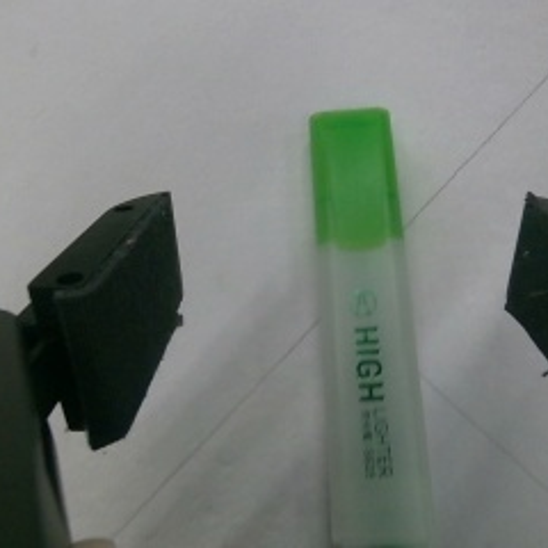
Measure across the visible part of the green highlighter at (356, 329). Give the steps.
Real size ≈ 2.2 cm
Edge pixels: (324, 331), (411, 327)
Size in the image = sqrt((411 - 324)^2 + (331 - 327)^2) = 87 px
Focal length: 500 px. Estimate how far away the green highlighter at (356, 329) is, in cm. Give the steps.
Distance from the camera = focal length * real size / size in the image = 500 * 2.2 / 87 = 12.6 cm
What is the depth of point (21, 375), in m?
0.064
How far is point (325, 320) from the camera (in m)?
0.132
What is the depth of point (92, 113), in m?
0.160
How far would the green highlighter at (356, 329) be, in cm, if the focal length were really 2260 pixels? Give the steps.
Distance from the camera = focal length * real size / size in the image = 2260 * 2.2 / 87 = 57.1 cm
